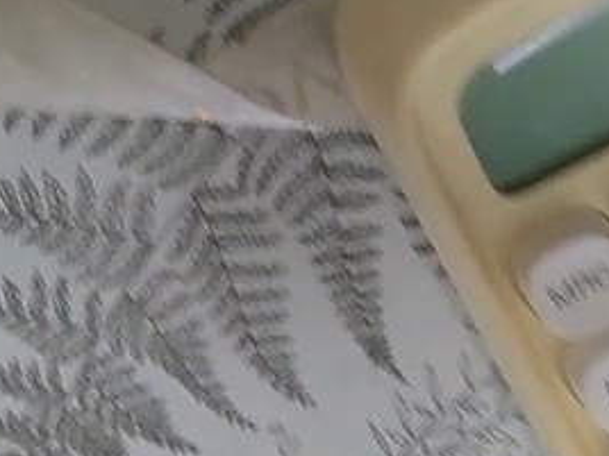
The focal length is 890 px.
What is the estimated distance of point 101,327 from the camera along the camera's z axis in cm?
16.7

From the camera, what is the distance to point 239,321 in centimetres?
16.5

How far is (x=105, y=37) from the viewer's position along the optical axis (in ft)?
0.49

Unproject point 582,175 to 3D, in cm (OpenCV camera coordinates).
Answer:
(4.1, -0.8, 13.1)

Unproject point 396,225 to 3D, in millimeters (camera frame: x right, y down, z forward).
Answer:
(16, 0, 157)

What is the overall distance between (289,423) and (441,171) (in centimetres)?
6.5

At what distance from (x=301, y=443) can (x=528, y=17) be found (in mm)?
92

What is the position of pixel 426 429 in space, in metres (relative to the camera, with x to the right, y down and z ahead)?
(0.023, 0.039, 0.168)

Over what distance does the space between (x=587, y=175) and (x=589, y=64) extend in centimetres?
1.6

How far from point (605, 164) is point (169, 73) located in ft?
0.24

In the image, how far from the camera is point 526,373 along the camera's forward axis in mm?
142

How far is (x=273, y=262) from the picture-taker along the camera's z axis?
6.34 inches

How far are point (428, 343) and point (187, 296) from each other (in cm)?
4.5

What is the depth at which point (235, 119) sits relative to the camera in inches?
6.07

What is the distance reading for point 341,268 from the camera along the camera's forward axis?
0.16 meters

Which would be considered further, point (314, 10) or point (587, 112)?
point (314, 10)

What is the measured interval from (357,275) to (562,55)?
0.06 metres

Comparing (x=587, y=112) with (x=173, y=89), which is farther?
(x=173, y=89)

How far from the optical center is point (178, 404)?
17.1cm

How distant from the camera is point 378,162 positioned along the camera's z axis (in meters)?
0.15
